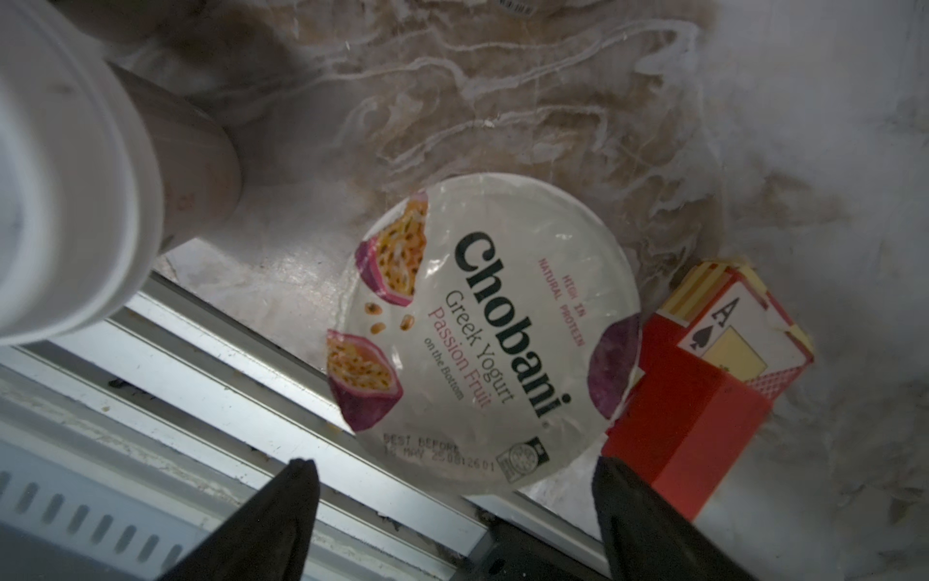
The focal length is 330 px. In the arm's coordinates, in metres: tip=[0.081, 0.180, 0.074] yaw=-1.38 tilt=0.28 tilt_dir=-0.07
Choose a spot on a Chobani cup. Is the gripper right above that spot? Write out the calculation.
Chobani cup: at (482, 340)
Spot straight below the gripper: (457, 448)
Gap right in the image ≈ 0.008 m
Gap up in the image ≈ 0.034 m
Image right, in the arm's axes = (cos(yaw), sin(yaw)) = (cos(-1.38), sin(-1.38)) = (0.190, -0.982)
Image up, in the arm's axes = (-sin(yaw), cos(yaw)) = (0.982, 0.190)
Move = gap right · image right + gap up · image up = 0.008 · (0.190, -0.982) + 0.034 · (0.982, 0.190) = (0.035, -0.001) m
Target = tip + move = (0.081, 0.180) + (0.035, -0.001) = (0.116, 0.179) m
Length of the move = √(0.035² + (-0.001)²) = 0.035 m
Lined up (within 0.02 m)? 0.035 ≥ 0.02, so no
